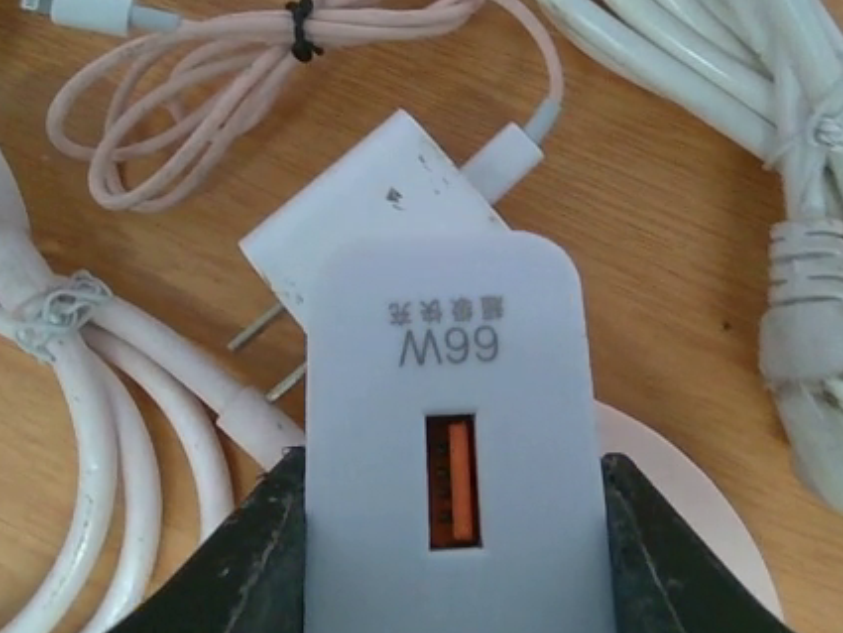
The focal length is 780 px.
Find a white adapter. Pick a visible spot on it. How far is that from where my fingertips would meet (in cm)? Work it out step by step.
Where the fingertips would meet: at (461, 499), depth ≈ 9.5 cm
White adapter: at (459, 572), depth ≈ 7.3 cm
Ahead = object depth - fingertip depth = 7.3 - 9.5 = -2.2 cm
Right of the fingertips ≈ 0.0 cm
Down from the fingertips ≈ -0.1 cm
Total distance = sqrt(ahead^2 + right^2 + down^2) = sqrt((-2.2)^2 + 0.0^2 + (-0.1)^2) = 2.2 cm
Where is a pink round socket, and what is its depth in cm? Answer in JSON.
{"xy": [675, 477], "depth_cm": 13.5}
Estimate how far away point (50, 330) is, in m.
0.151
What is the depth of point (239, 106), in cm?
15.8
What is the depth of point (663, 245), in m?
0.171
